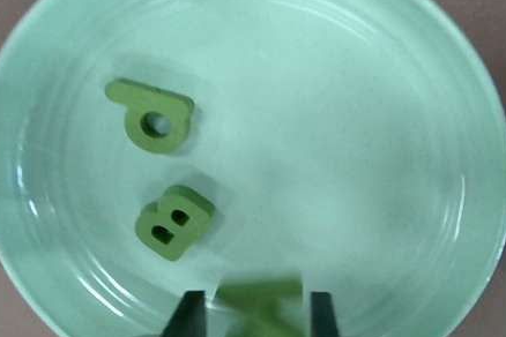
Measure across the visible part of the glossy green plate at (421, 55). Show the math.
True span ≈ 19.2 cm
Edges: (0, 261), (483, 65)
Span in the image = √((483 − 0)² + (261 − 65)²) = 521 px
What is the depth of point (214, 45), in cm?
16.5
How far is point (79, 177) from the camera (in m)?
0.18
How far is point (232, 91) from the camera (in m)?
0.17
